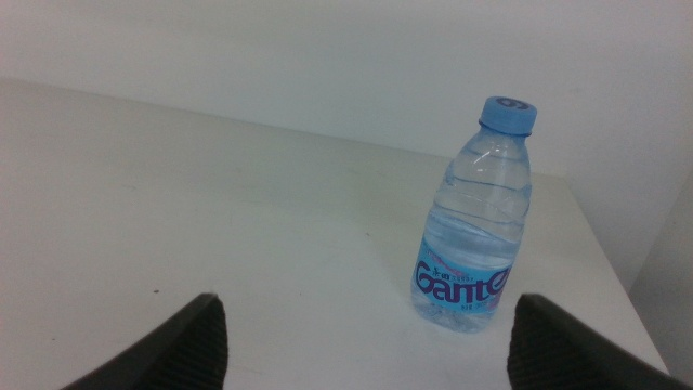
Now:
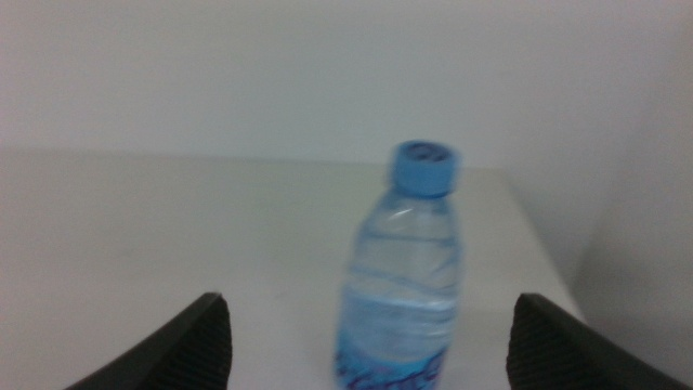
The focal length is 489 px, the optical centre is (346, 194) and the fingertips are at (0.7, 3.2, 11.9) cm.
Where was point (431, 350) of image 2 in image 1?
[497, 266]
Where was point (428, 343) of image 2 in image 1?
[494, 260]
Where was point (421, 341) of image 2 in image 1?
[489, 257]
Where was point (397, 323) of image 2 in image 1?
[473, 238]
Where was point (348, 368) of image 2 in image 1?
[426, 274]
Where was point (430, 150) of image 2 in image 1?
[514, 102]
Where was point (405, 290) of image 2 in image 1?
[483, 210]
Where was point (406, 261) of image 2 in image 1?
[486, 185]
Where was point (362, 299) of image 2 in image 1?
[446, 213]
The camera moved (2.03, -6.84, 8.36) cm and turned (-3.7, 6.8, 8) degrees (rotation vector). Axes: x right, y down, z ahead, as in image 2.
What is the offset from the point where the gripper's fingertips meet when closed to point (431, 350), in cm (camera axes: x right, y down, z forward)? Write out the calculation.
In image 1: (497, 266)
Lens distortion: small
Corrected for the turn = (497, 266) rotated by (3.7, -6.8, -8) degrees = (441, 215)
Parallax in y = 215 - 350 = -135 px
Pixels from centre = 215 - 194 = 21 px
Depth = (focal length * move down - pixels from centre * move ahead) / parallax = (489 * (-6.84) - 21 * 8.36) / (-135) = (-3344.76 - 175.56) / (-135) = -3520.32 / (-135) = 26.1 cm
Right of the camera = (x - centre x) * depth / focal length = (431 - 346) * 26.1 / 489 = 4.5 cm
Down from the camera = (y - centre y) * depth / focal length = (350 - 194) * 26.1 / 489 = 8.3 cm
From the fingertips = (right, down, depth) - fingertips = (4.5, 8.3, 26.1) - (0.7, 3.2, 11.9) = (3.8, 5.1, 14.2) cm
Between the fingers? no
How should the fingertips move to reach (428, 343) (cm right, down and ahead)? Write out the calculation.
In image 1: (494, 260)
Lens distortion: small
Corrected for the turn = (494, 260) rotated by (3.7, -6.8, -8) degrees = (437, 210)
Parallax in y = 210 - 343 = -133 px
Pixels from centre = 210 - 194 = 16 px
Depth = (focal length * move down - pixels from centre * move ahead) / parallax = (489 * (-6.84) - 16 * 8.36) / (-133) = (-3344.76 - 133.76) / (-133) = -3478.52 / (-133) = 26.2 cm
Right of the camera = (x - centre x) * depth / focal length = (428 - 346) * 26.2 / 489 = 4.4 cm
Down from the camera = (y - centre y) * depth / focal length = (343 - 194) * 26.2 / 489 = 8.0 cm
From the fingertips = (right, down, depth) - fingertips = (4.4, 8.0, 26.2) - (0.7, 3.2, 11.9) = (3.7, 4.8, 14.3) cm
Between the fingers? no
